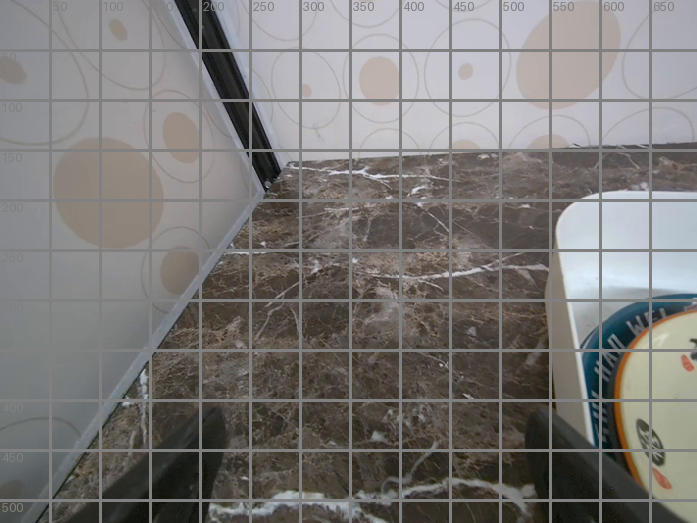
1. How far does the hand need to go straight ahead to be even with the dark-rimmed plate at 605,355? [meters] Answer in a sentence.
The axial distance from the jaws to the dark-rimmed plate at 605,355 is 0.08 meters.
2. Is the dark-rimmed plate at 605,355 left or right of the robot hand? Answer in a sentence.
Relative to the end effector, the dark-rimmed plate at 605,355 falls on the right.
